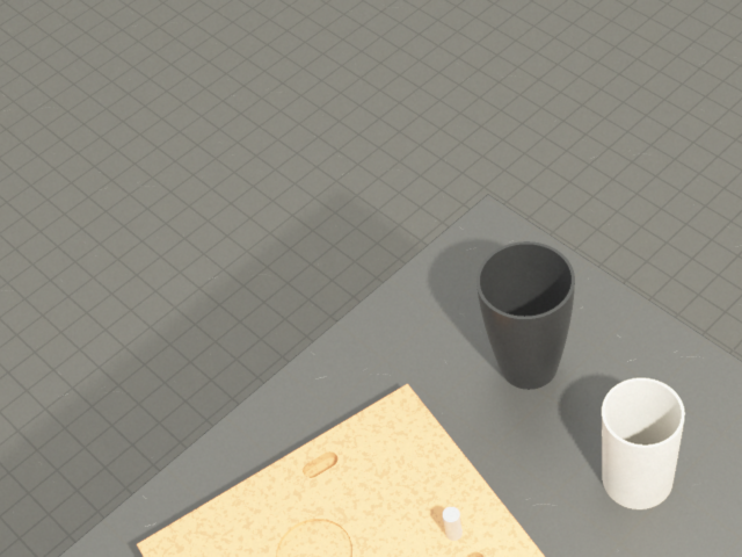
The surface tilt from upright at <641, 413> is 1 deg.
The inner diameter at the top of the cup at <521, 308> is 2.3 in.
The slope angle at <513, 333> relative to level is 86 deg.
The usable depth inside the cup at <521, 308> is 3.7 in.
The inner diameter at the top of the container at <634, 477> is 1.8 in.
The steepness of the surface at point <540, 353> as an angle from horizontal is 83 deg.
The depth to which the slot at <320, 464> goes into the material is 0.3 in.
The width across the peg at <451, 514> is 0.4 in.
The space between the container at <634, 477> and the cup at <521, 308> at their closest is 2.3 in.
